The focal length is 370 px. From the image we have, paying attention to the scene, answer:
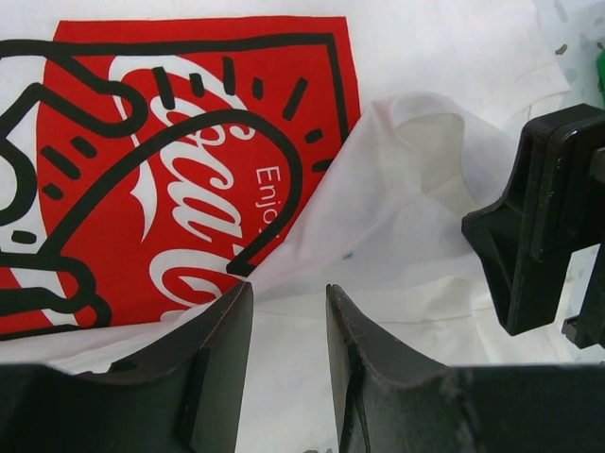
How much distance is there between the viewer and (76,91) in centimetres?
17.6

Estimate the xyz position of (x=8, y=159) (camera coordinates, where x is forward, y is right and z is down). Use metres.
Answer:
(0.168, -0.139, -0.032)

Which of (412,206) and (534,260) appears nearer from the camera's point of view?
(534,260)

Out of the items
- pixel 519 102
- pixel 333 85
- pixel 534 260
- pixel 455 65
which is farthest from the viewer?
pixel 519 102

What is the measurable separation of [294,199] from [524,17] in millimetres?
225

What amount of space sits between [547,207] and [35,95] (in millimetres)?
221

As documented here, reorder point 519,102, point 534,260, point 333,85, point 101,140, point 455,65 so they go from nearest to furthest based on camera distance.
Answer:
point 534,260, point 101,140, point 333,85, point 455,65, point 519,102

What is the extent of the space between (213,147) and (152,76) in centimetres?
4.6

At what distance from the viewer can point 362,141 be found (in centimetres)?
22.5

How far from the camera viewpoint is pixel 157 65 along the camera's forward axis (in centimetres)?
18.8

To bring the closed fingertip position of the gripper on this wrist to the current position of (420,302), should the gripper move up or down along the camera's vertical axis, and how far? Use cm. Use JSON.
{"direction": "down", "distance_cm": 2.6}

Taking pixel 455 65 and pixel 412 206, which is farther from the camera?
pixel 455 65

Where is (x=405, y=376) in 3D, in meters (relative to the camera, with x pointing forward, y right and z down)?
(0.064, 0.017, 0.026)

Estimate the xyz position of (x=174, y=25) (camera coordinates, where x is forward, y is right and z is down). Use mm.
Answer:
(190, -70, -106)

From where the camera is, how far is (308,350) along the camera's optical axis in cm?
22.7

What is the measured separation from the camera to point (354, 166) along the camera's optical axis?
0.728 ft

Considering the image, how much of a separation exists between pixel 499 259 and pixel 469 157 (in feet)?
0.27

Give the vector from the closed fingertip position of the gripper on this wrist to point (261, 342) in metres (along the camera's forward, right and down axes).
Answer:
(0.068, -0.020, 0.042)

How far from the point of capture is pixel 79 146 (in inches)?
6.98

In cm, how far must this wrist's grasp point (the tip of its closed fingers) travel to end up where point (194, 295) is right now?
7.7

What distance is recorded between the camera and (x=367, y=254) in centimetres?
21.8

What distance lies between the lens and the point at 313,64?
0.711 feet

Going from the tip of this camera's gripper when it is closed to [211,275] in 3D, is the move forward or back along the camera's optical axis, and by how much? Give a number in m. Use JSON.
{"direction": "forward", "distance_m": 0.056}

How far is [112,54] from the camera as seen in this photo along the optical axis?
181 millimetres

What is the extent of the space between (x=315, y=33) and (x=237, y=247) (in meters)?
0.13

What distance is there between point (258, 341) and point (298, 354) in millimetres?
27

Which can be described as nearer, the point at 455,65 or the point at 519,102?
the point at 455,65
